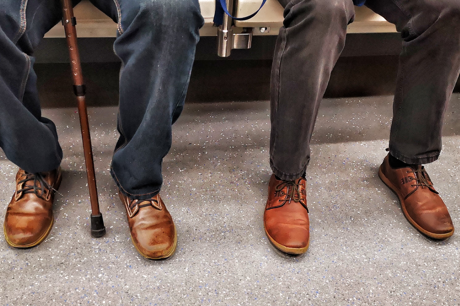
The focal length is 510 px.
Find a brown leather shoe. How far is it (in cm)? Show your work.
Location: (419, 199)
Endpoints: (385, 157), (448, 237)
Size in pixels = √((448 - 385)² + (237 - 157)²) = 102 px
Real size ≈ 24.6 cm
Distance from the camera = focal length · real size / size in pixels = 510 · 24.6 / 102 = 123.0 cm
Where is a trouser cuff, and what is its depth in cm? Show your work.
Location: (415, 158)
Endpoints: (390, 154), (437, 159)
Size in pixels = √((437 - 390)² + (159 - 154)²) = 47 px
Real size ≈ 11.7 cm
Distance from the camera = focal length · real size / size in pixels = 510 · 11.7 / 47 = 127.0 cm
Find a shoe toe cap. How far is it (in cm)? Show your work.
Location: (26, 229)
Endpoints: (4, 233), (51, 224)
Size in pixels = √((51 - 4)² + (233 - 224)²) = 48 px
Real size ≈ 10.3 cm
Distance from the camera = focal length · real size / size in pixels = 510 · 10.3 / 48 = 109.4 cm
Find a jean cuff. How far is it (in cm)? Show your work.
Location: (133, 193)
Endpoints: (111, 175), (151, 197)
Size in pixels = √((151 - 111)² + (197 - 175)²) = 46 px
Real size ≈ 10.3 cm
Distance from the camera = focal length · real size / size in pixels = 510 · 10.3 / 46 = 114.2 cm
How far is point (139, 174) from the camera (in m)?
1.10
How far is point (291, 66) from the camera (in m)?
1.08
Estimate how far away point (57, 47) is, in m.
1.53
